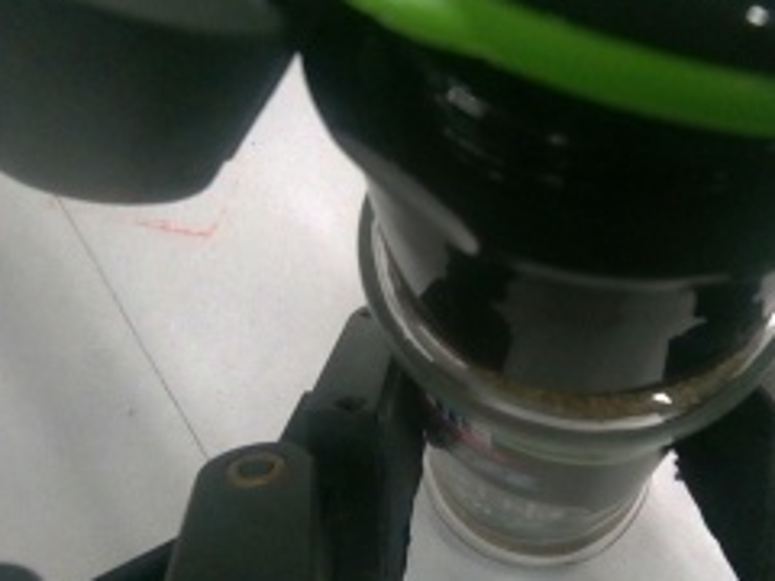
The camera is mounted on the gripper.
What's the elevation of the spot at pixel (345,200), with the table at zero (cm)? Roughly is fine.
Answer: ~0 cm
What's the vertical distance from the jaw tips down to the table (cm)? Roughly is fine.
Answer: ~3 cm
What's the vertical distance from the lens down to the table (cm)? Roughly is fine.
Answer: ~13 cm
